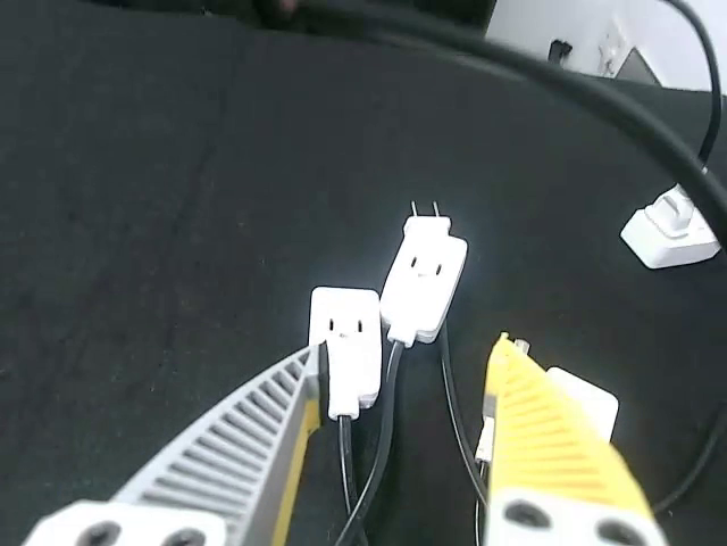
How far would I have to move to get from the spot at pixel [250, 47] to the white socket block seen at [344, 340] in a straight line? 26.1 cm
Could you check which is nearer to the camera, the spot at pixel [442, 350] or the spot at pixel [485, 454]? the spot at pixel [485, 454]
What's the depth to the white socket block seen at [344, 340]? 20.9 cm
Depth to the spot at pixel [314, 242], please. 26.6 cm
